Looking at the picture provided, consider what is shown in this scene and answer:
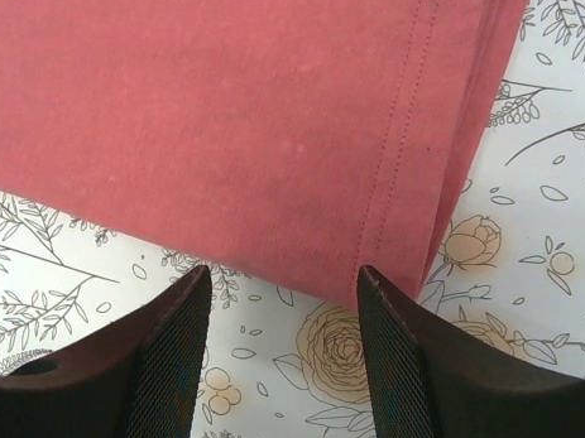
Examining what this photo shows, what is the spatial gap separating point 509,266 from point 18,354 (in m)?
0.190

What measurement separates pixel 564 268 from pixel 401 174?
62mm

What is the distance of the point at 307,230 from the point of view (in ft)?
0.576

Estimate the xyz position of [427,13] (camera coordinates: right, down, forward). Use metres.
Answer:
(0.046, -0.070, 0.166)

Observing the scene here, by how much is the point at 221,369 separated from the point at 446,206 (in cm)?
10.0

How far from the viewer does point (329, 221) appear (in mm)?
174

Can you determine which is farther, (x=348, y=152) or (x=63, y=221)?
(x=63, y=221)

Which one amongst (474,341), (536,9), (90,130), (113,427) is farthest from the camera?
(90,130)

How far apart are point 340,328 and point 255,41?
10.7cm

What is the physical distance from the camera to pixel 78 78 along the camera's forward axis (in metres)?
0.186

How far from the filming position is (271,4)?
0.570 ft

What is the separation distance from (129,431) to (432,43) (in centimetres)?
14.8

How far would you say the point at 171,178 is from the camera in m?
0.182

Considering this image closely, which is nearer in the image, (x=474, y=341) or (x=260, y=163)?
(x=474, y=341)

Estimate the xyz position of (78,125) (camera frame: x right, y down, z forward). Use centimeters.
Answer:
(-8.1, -3.6, 18.7)

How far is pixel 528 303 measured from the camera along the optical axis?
6.59 inches

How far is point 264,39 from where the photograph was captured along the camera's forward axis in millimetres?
175

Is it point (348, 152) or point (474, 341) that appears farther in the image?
point (348, 152)

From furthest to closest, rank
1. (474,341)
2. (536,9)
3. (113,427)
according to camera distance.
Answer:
(536,9)
(474,341)
(113,427)

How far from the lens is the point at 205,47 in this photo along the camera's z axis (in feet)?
0.584

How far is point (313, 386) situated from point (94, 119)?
0.129 meters

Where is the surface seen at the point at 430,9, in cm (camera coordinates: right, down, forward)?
(4.6, -7.1, 16.6)

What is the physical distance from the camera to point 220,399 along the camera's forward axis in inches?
7.30
